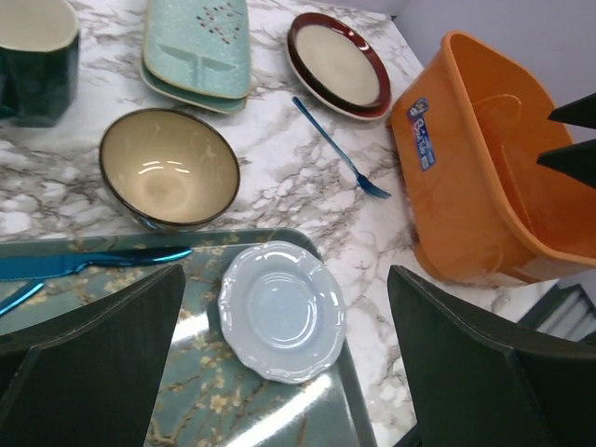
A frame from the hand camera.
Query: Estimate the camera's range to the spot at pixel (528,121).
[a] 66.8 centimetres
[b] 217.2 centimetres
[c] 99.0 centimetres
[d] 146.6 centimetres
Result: a
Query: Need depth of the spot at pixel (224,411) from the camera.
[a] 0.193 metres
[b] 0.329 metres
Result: b
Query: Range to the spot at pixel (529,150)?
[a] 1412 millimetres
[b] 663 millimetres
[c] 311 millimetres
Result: b
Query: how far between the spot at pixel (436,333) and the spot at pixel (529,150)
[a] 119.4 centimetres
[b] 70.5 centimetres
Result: b
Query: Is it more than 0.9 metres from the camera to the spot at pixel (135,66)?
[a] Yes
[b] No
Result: b
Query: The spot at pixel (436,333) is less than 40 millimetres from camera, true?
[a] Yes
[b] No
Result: b
